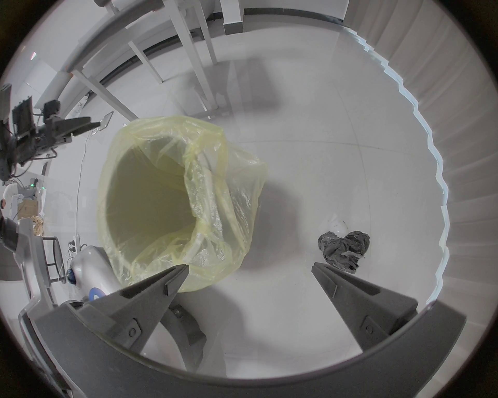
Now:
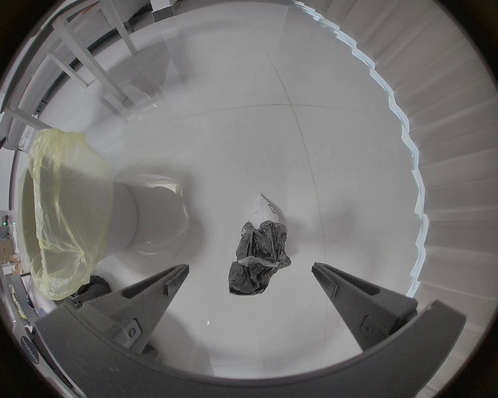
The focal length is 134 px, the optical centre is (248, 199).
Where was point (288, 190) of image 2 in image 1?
[352, 213]
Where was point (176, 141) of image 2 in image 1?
[273, 160]
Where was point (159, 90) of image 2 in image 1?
[249, 109]
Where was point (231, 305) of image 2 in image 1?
[293, 300]
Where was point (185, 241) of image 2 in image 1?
[271, 242]
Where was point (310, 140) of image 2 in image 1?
[370, 176]
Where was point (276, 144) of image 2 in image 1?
[347, 176]
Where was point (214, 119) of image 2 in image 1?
[303, 148]
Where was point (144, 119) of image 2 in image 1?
[241, 133]
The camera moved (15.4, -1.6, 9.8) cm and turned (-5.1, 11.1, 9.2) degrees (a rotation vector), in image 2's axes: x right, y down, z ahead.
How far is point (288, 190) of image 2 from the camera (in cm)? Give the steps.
In image 1: (352, 213)
Lens distortion: too large to triangulate
Depth ≈ 31.1 cm
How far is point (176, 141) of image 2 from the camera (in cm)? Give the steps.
In image 1: (273, 160)
Lens distortion: too large to triangulate
Depth ≈ 29.3 cm
